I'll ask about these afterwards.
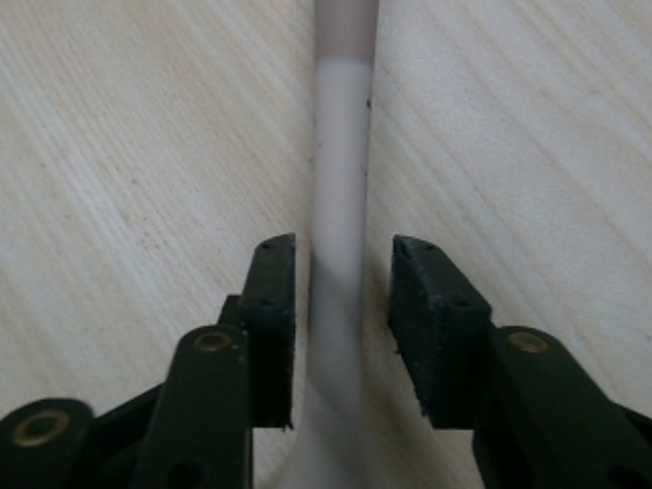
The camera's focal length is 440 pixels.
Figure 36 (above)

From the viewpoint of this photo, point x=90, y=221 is 12.4 cm away.
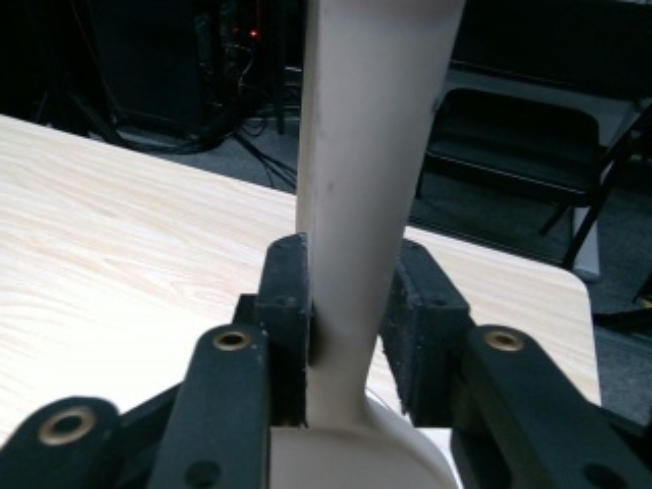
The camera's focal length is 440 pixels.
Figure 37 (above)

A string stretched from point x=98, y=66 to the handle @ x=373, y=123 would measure 162.7 cm.
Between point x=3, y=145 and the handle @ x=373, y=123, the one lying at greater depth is point x=3, y=145.
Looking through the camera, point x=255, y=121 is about 180.3 cm away.
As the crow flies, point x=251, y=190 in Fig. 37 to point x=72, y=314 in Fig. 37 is 22.3 cm.
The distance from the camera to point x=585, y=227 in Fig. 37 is 102.8 cm.
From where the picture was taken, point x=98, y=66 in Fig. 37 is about 139.1 cm away.
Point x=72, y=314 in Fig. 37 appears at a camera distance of 34.9 cm.
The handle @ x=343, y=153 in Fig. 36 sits 10.1 cm from the camera.
